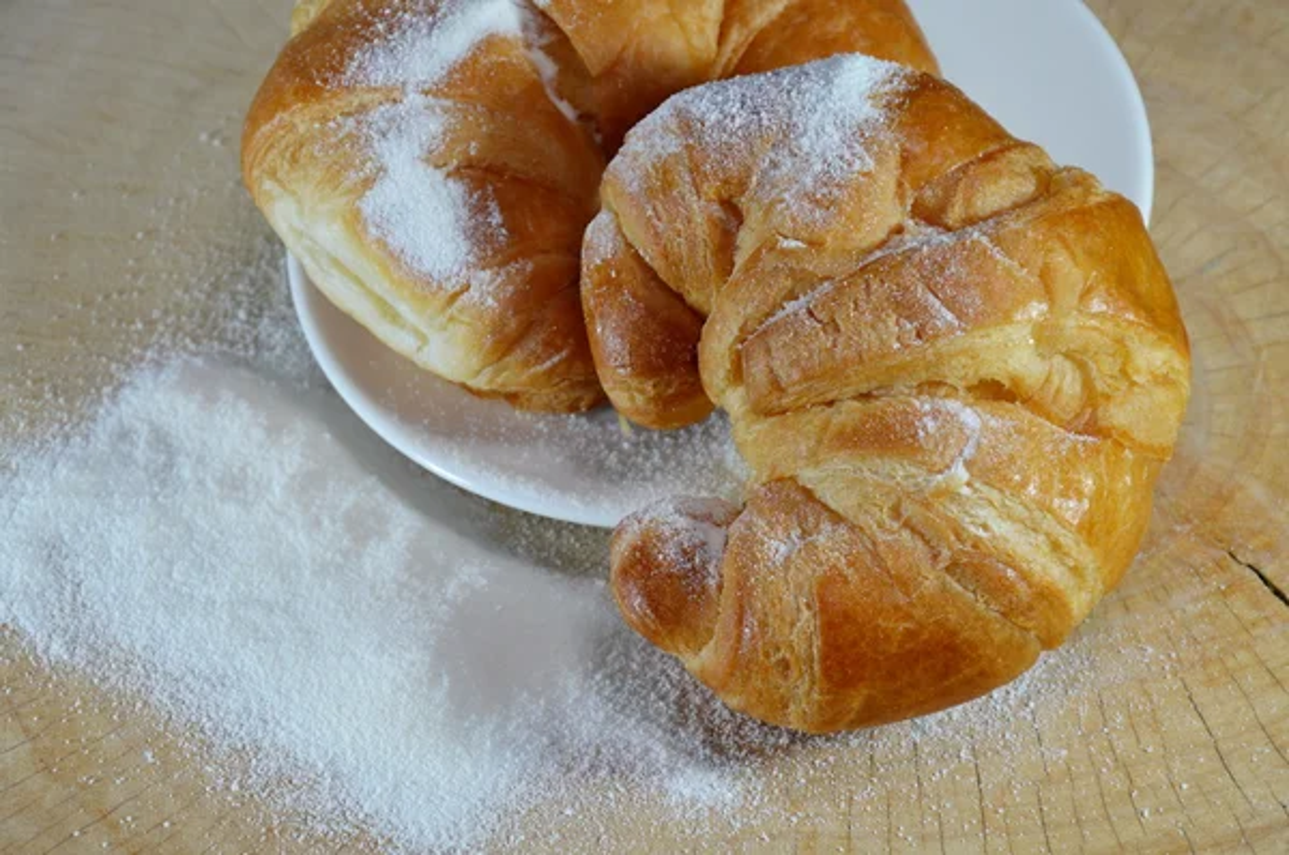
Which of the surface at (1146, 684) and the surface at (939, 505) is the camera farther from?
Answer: the surface at (1146, 684)
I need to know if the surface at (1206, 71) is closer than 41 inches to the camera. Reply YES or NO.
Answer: YES
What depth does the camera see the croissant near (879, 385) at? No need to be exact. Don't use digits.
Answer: sixteen inches
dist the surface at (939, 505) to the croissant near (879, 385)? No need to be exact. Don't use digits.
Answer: one inch
